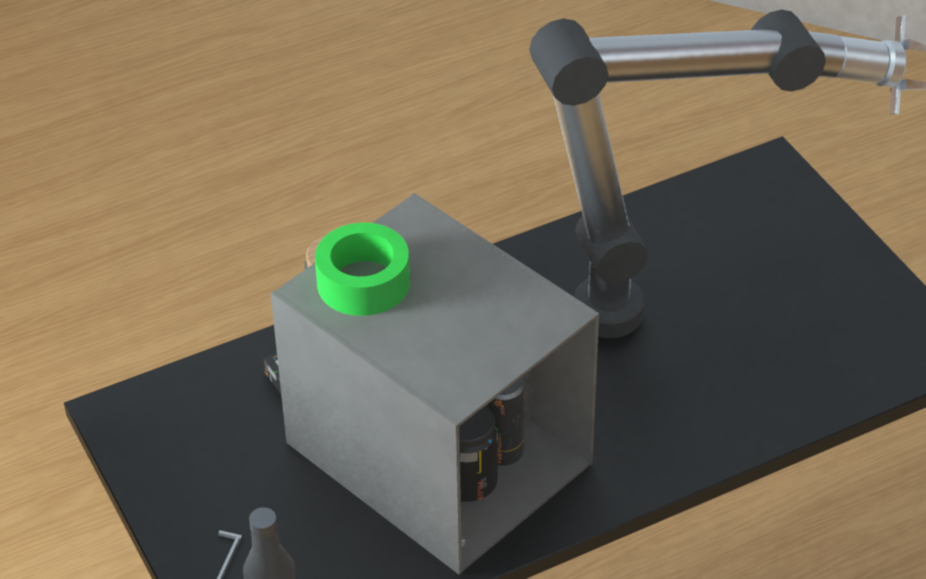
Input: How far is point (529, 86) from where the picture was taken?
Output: Approximately 4.78m.
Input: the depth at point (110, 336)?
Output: Estimated at 4.26m.
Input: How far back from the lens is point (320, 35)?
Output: 4.92m.
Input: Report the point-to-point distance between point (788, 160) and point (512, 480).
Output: Around 0.74m, point to point.
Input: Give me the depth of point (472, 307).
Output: Somewhere near 2.63m.
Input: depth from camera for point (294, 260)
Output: Around 4.40m.
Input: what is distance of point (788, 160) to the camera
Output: Point (788, 160) sits about 3.23m away.
